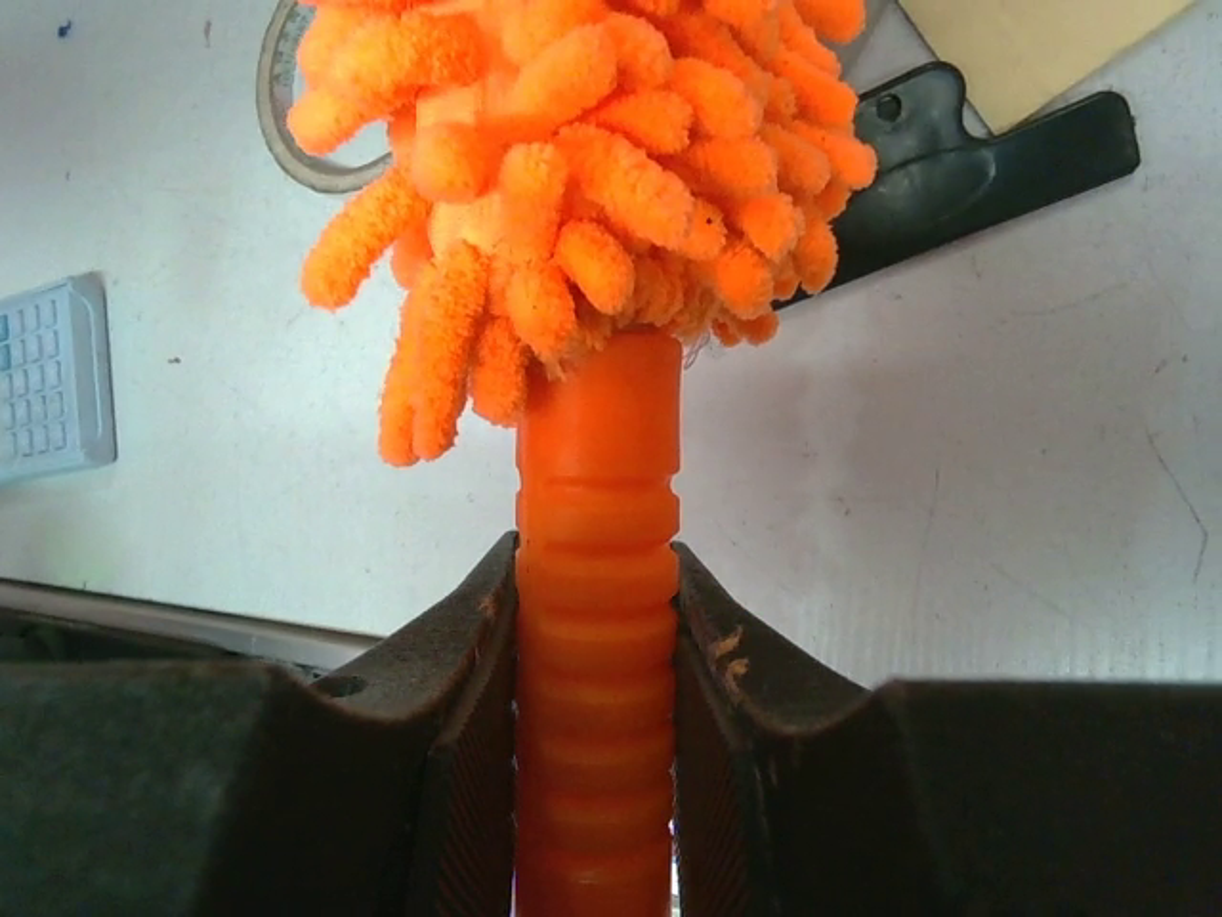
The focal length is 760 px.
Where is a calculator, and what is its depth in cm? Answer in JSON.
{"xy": [58, 409], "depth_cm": 31.5}
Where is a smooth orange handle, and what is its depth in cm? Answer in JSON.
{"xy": [600, 430], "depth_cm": 10.4}
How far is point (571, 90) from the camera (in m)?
0.09
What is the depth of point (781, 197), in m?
0.10
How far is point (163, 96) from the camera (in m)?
0.32
